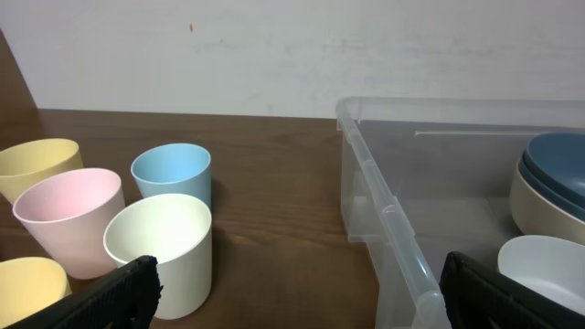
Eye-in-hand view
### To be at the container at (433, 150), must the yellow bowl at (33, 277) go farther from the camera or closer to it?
farther

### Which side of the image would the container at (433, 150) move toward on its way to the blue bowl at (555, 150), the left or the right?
right

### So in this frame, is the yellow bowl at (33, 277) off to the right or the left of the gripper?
left

